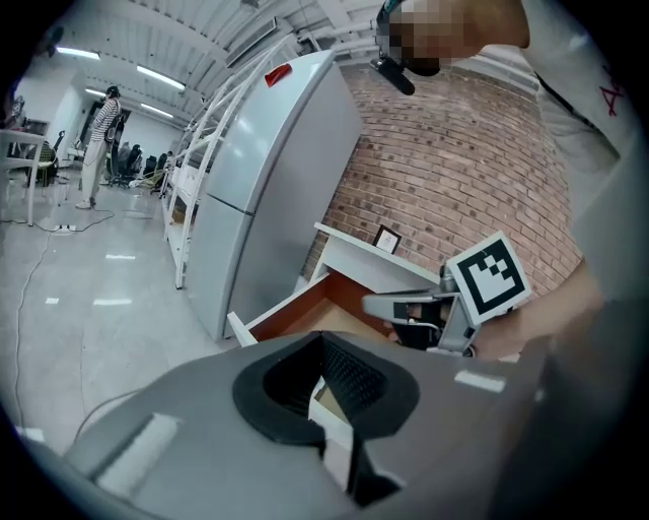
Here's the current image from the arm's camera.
- quick check: the point at (x=325, y=329) or the point at (x=237, y=306) closer to cam? Tell me briefly.
- The point at (x=325, y=329).
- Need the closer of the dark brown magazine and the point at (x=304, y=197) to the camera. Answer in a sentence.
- I can't answer that: there isn't a dark brown magazine in the photo.
- What is the Euclidean distance between the tall grey fridge at (x=254, y=184) and the point at (x=207, y=241), in cm? Tell me briefly.
- ~39.0cm
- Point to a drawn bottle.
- I'd need a view that shows the drawn bottle, and this one doesn't.
- depth of the drawer at (x=305, y=309)
[cm] Tell me briefly.
- 41.3cm or so.
